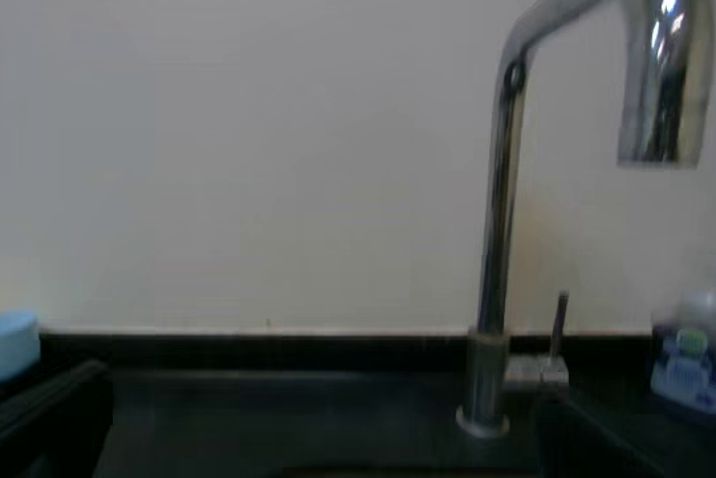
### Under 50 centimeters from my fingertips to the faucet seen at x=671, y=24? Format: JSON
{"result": true}

